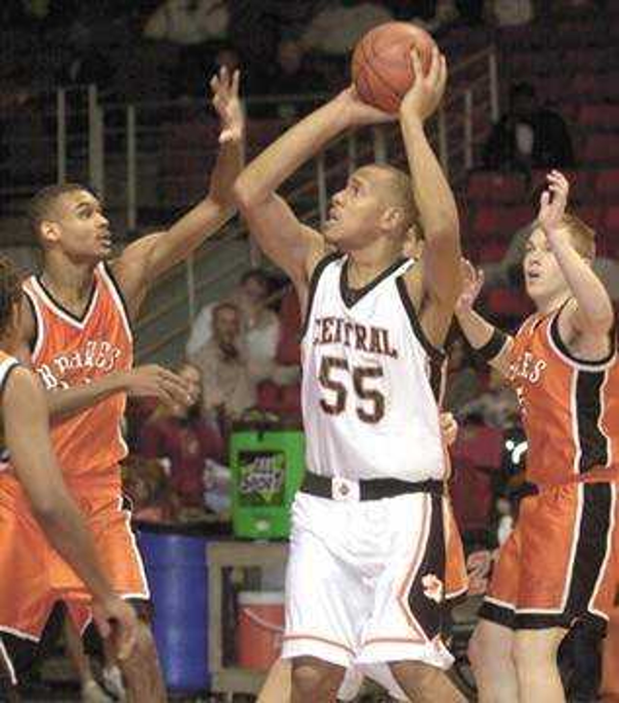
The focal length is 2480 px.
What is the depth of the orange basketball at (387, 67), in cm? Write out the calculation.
Edges: (418, 25), (361, 101)
Real size ≈ 29.6 cm
Size in the image = √((418 - 361)² + (101 - 25)²) = 95 px
Distance = focal length · real size / size in the image = 2480 · 29.6 / 95 = 772.7 cm
